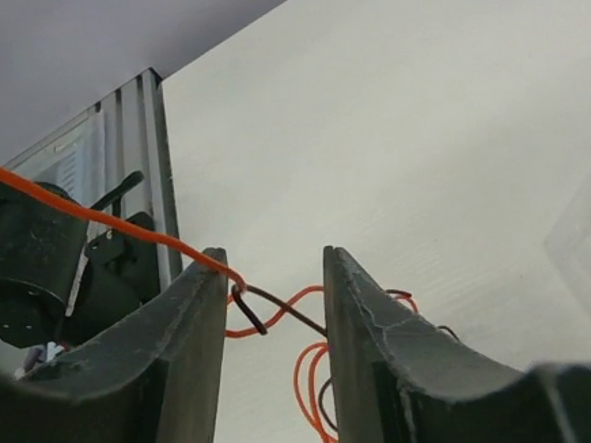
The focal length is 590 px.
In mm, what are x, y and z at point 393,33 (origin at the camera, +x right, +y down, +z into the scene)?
(79, -152, 470)

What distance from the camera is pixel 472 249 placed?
343 mm

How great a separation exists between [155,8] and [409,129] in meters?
0.33

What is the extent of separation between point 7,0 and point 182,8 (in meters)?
0.17

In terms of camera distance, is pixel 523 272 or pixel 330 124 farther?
pixel 330 124

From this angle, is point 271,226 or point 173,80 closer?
point 271,226

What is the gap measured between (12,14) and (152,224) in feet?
0.90

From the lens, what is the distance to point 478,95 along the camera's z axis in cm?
39.6

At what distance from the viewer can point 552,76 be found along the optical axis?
0.38 meters

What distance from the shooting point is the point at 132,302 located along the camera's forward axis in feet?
1.37

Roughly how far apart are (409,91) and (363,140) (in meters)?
0.05

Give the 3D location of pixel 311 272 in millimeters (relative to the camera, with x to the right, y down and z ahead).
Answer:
(11, 33, 390)

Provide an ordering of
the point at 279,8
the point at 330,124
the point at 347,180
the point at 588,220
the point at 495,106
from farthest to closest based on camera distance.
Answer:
the point at 279,8 → the point at 330,124 → the point at 347,180 → the point at 495,106 → the point at 588,220

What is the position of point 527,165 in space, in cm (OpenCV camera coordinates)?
(13.9, -3.4, 35.3)

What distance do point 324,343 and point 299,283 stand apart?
0.156 ft

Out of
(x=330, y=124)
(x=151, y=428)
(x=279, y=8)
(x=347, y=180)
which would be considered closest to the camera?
(x=151, y=428)

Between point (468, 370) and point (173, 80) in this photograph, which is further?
point (173, 80)

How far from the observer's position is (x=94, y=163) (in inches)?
23.20

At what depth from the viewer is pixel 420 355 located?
0.08 m

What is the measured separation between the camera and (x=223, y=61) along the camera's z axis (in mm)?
573

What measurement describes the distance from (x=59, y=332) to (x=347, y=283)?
307 mm

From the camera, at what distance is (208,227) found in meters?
0.46

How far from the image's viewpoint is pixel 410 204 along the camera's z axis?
1.246 feet
